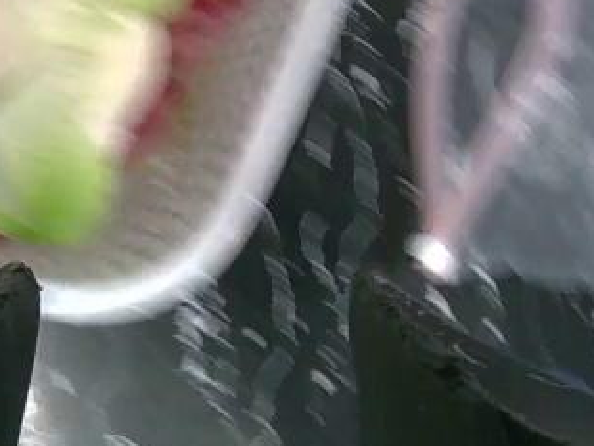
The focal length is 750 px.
| sensor-to-point at (96, 385) distance (centimetres) | 34.5 |
| sensor-to-point at (280, 190) distance (centimetres) | 40.6 |
| d(the point at (280, 190), the point at (347, 16)) (centimetres) | 11.4 |
| which nearer the point at (545, 173) or the point at (91, 399) | point at (91, 399) |
